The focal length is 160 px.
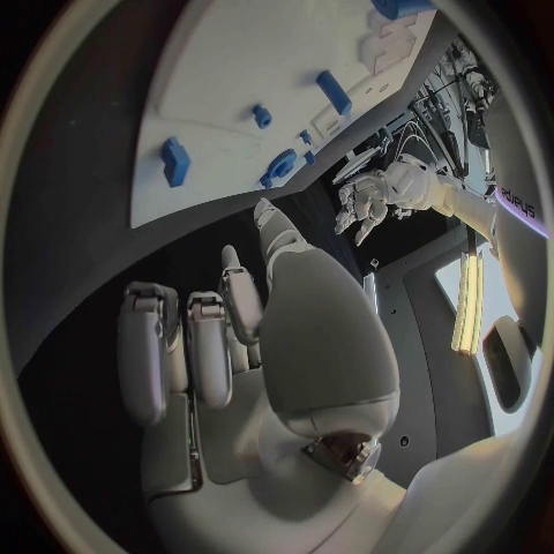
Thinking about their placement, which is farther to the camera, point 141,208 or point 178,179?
point 141,208

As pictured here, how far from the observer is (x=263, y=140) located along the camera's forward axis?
175mm

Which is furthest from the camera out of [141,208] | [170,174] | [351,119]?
[351,119]

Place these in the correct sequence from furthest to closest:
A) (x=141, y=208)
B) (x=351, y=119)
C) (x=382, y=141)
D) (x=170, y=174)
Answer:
(x=382, y=141) > (x=351, y=119) > (x=141, y=208) > (x=170, y=174)

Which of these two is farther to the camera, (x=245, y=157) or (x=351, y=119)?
(x=351, y=119)

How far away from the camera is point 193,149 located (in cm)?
11.2

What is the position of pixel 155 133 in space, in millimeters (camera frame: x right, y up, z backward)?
(-82, 80, -72)

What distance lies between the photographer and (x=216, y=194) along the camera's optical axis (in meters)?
0.222

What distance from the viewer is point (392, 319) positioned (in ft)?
5.485

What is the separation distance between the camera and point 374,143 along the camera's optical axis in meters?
1.150

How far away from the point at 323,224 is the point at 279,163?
6.232 ft

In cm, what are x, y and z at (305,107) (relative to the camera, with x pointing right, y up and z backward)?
(4.1, 17.0, -15.0)

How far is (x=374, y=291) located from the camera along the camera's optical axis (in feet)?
7.718

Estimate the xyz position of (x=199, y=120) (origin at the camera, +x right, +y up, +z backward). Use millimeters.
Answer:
(-55, 93, -86)

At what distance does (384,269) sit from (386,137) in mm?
2135

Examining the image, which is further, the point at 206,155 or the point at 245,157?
the point at 245,157

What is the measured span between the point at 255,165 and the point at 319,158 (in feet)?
0.982

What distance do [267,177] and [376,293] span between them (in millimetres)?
2675

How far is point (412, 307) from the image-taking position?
151.9 cm

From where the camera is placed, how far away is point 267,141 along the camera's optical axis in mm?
182

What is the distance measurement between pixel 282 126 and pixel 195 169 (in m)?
0.115

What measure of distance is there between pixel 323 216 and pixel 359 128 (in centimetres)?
183.0

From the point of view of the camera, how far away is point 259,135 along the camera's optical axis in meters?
0.153
